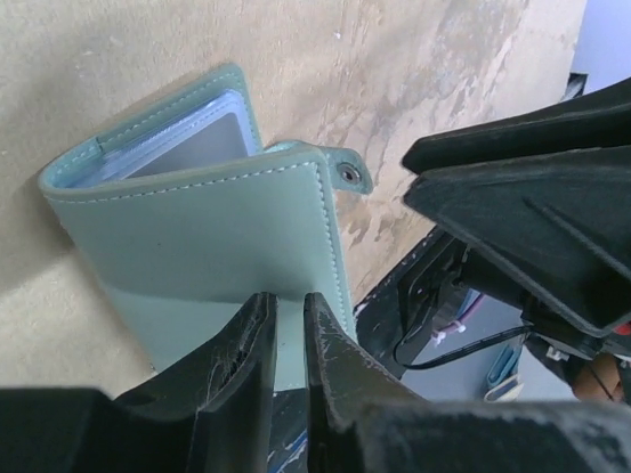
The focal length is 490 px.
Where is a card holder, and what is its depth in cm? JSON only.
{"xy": [195, 211], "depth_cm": 12.8}
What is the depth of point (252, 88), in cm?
18.7
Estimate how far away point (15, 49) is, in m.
0.12
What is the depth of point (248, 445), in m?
0.09
